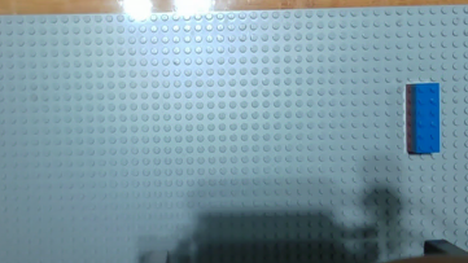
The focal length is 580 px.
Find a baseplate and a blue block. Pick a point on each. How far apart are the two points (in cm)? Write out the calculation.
Baseplate: pixel (189, 135), depth ~ 42.4 cm
Blue block: pixel (423, 92), depth ~ 40.5 cm
Offset across the image ~ 16.4 cm
Depth offset = 42.4 - 40.5 = 1.9 cm
Distance = sqrt(offset across the image**2 + depth offset**2) = sqrt(16.4**2 + 1.9**2) = 16.5 cm
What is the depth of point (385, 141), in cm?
42.4
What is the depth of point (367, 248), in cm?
42.4
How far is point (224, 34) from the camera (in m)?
0.423
